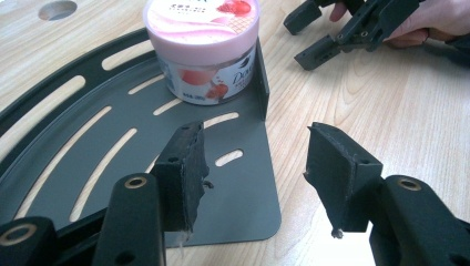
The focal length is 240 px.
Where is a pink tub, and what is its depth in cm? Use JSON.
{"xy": [202, 47], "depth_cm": 17.7}
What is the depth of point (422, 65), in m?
0.268
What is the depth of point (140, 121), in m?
0.223
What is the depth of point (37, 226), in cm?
5.4
